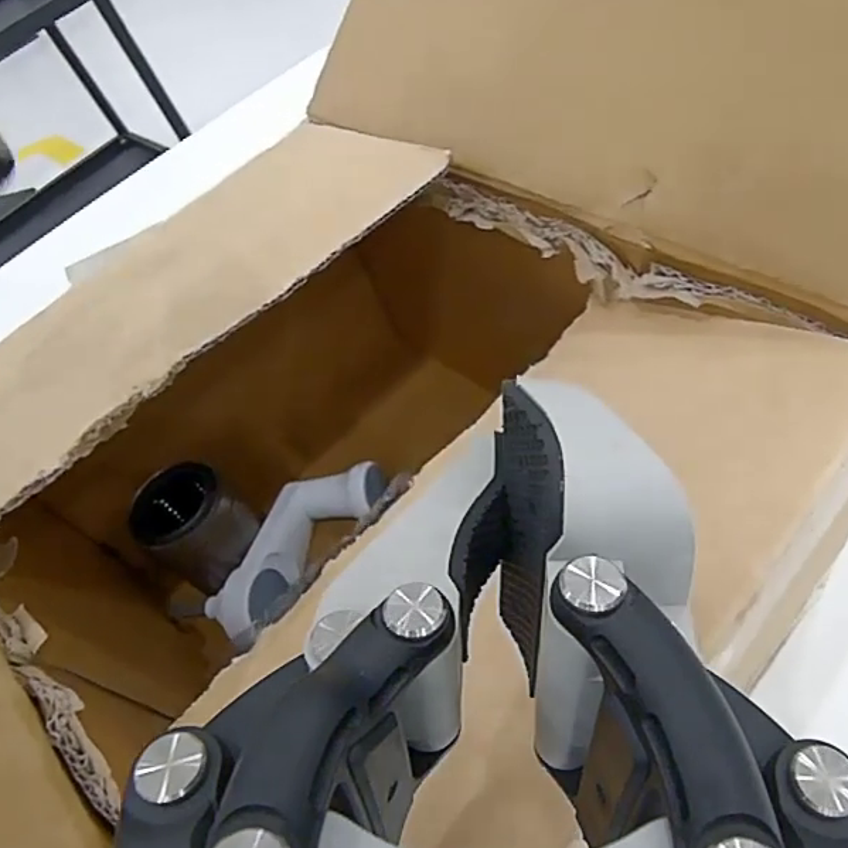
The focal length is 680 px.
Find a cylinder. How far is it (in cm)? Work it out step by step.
Location: (194, 528)
Edges: (145, 482), (239, 561)
Apparent size = sqrt((239 - 145)^2 + (561 - 482)^2) = 123 px
Real size ≈ 5.9 cm
Distance from the camera = focal length * real size / apparent size = 680 * 5.9 / 123 = 32.6 cm
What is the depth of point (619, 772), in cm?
7.9
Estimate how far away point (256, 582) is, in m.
0.322
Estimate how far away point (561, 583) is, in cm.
8.5
